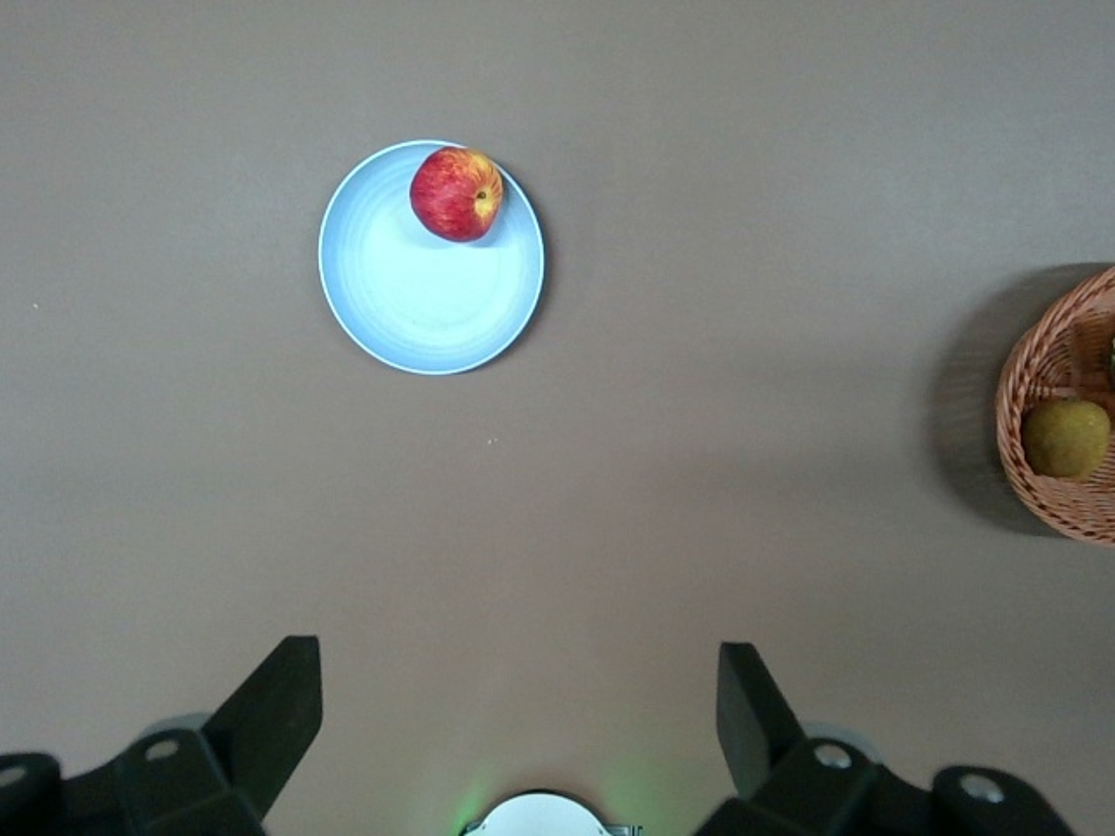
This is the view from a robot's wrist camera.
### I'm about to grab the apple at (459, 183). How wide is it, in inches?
2.7 in.

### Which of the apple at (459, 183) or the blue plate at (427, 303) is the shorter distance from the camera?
The apple.

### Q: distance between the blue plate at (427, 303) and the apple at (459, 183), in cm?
12.3 cm.

